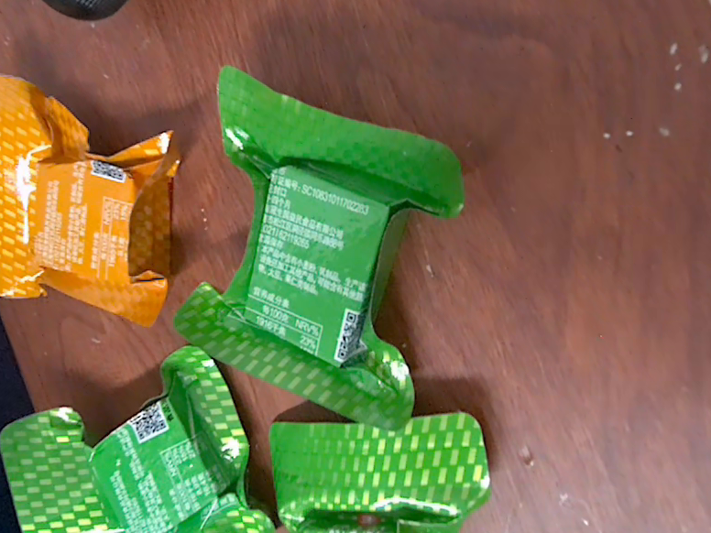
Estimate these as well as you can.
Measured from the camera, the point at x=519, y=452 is 6.0in away.
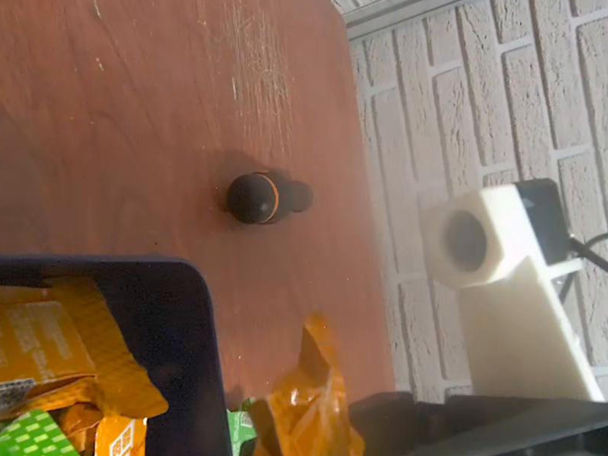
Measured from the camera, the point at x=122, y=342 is 8.4in away.
